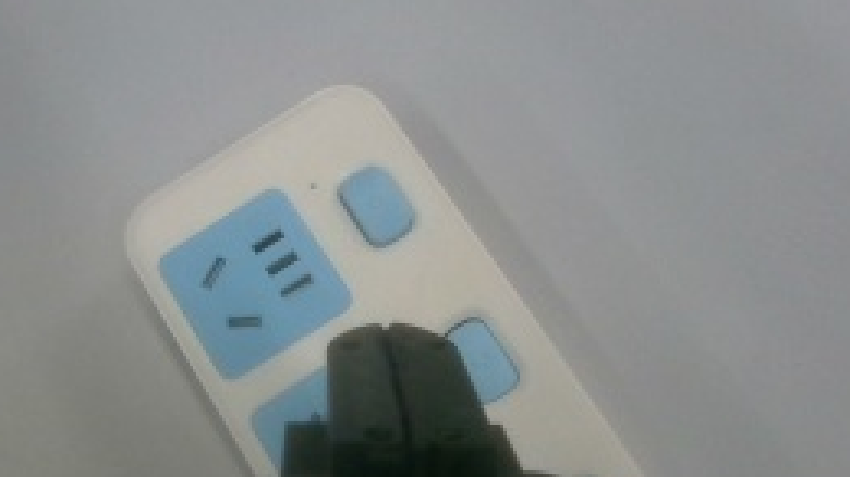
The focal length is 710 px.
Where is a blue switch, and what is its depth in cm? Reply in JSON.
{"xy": [374, 197], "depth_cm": 16.4}
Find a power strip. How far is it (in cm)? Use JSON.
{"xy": [305, 240], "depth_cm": 16.3}
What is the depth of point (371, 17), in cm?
20.1
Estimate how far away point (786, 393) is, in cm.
18.0
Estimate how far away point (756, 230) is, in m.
0.186
